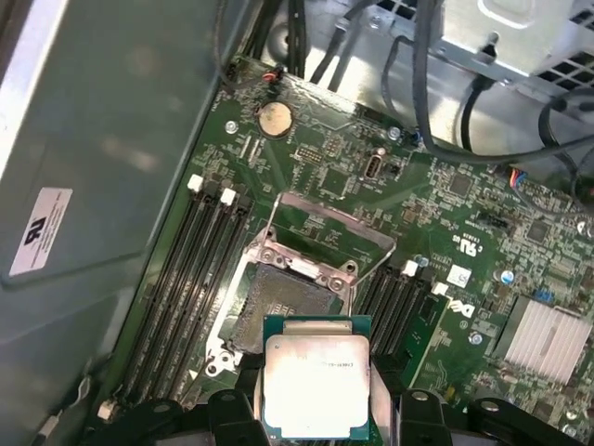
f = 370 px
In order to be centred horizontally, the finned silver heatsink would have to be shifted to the left.
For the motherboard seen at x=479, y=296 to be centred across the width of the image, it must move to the left.
